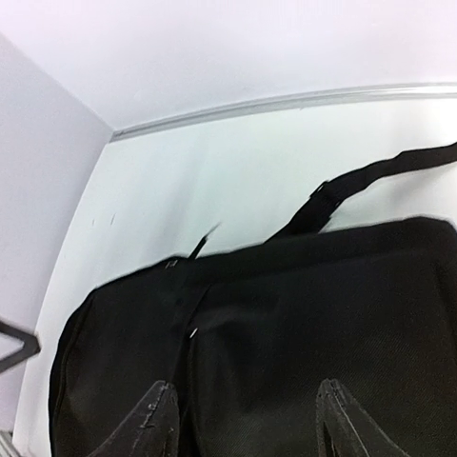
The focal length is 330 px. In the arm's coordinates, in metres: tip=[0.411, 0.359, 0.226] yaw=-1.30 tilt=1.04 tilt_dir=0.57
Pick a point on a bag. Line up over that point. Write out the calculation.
Bag: pixel (234, 335)
Where the gripper would land: (361, 387)
Error right in the picture ~ -0.059 m
Error up in the picture ~ 0.038 m
Picture right, in the arm's axes = (cos(yaw), sin(yaw)) = (cos(-1.30), sin(-1.30)) = (0.267, -0.964)
Picture up, in the arm's axes = (-sin(yaw), cos(yaw)) = (0.964, 0.267)
Move = error right * picture right + error up * picture up = -0.059 * (0.267, -0.964) + 0.038 * (0.964, 0.267) = (0.021, 0.067) m
Target = tip + move = (0.411, 0.359) + (0.021, 0.067) = (0.432, 0.426) m
Distance to move = sqrt(0.021**2 + 0.067**2) = 0.070 m
Lined up before the move (within 0.02 m)? 0.070 >= 0.02, so no
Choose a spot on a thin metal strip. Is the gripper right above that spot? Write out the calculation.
Thin metal strip: pixel (406, 90)
Where the gripper would land: (361, 387)
Error right in the picture ~ 0.126 m
Error up in the picture ~ 0.352 m
Picture right, in the arm's axes = (cos(yaw), sin(yaw)) = (cos(-1.30), sin(-1.30)) = (0.267, -0.964)
Picture up, in the arm's axes = (-sin(yaw), cos(yaw)) = (0.964, 0.267)
Move = error right * picture right + error up * picture up = 0.126 * (0.267, -0.964) + 0.352 * (0.964, 0.267) = (0.373, -0.027) m
Target = tip + move = (0.411, 0.359) + (0.373, -0.027) = (0.784, 0.332) m
Distance to move = sqrt(0.373**2 + (-0.027)**2) = 0.374 m
Lined up (within 0.02 m)? 0.374 >= 0.02, so no
